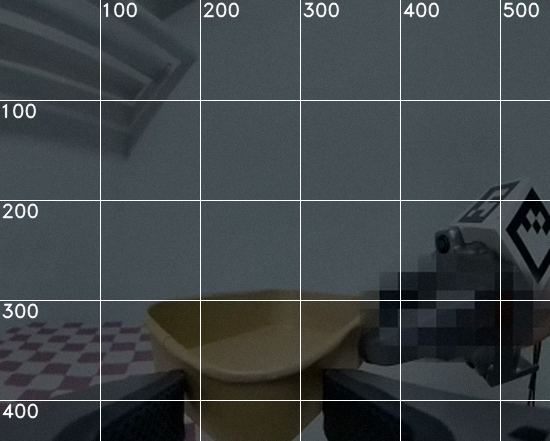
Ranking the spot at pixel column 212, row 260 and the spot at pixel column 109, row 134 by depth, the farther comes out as the spot at pixel column 109, row 134.
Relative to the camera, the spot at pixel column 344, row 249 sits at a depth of 72.5 centimetres.
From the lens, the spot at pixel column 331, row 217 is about 75.0 centimetres away.
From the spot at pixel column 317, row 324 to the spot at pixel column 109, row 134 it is 150.2 centimetres.
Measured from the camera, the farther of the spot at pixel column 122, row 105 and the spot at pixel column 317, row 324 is the spot at pixel column 122, row 105.
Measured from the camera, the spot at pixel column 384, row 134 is 69.8 centimetres away.
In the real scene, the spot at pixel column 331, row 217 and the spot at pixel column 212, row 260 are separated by 50.4 centimetres, point to point.
